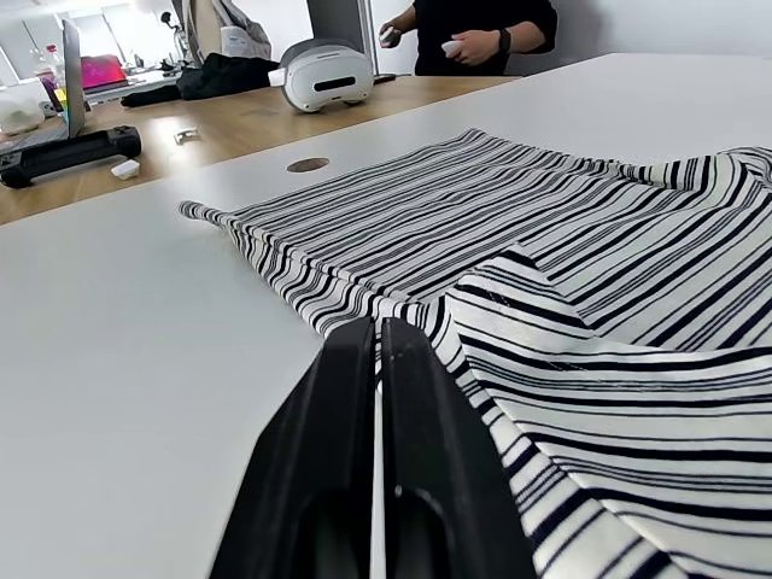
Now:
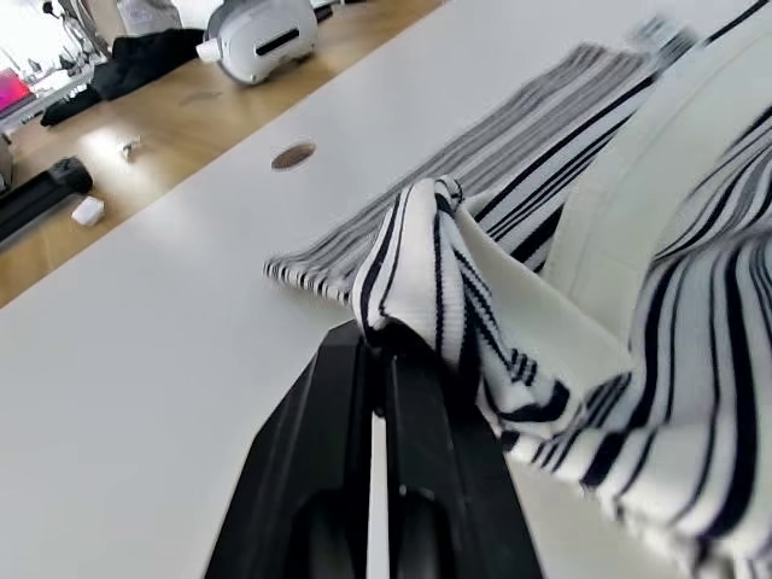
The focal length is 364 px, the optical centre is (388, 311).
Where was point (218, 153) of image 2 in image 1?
[252, 153]
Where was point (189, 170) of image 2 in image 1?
[223, 159]
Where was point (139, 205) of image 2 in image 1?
[169, 173]
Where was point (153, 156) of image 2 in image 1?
[200, 144]
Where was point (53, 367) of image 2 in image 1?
[36, 266]
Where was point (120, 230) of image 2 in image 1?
[143, 187]
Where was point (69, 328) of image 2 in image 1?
[64, 243]
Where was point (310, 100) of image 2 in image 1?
[343, 132]
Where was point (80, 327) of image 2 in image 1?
[73, 244]
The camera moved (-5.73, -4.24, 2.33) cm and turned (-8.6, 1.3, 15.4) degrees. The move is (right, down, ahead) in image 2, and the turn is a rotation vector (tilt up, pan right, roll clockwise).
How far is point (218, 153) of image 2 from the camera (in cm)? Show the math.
Same point in image 1: (252, 153)
Lens distortion: small
Without the rotation = (252, 153) rotated by (8.6, -1.3, -15.4) degrees = (184, 130)
Parallax in x = 184 - 218 = -34 px
Pixels from centre = 184 - 388 = -204 px
Depth = (focal length · move right - pixels from centre · move ahead) / parallax = (364 · (-5.73) - (-204) · 2.33) / (-34) = (-2085.72 - (-475.32)) / (-34) = -1610.4 / (-34) = 47.4 cm
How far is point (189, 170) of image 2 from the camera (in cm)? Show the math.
Same point in image 1: (223, 159)
Lens distortion: small
Without the rotation = (223, 159) rotated by (8.6, -1.3, -15.4) degrees = (156, 145)
Parallax in x = 156 - 189 = -33 px
Pixels from centre = 156 - 388 = -232 px
Depth = (focal length · move right - pixels from centre · move ahead) / parallax = (364 · (-5.73) - (-232) · 2.33) / (-33) = (-2085.72 - (-540.56)) / (-33) = -1545.16 / (-33) = 46.8 cm
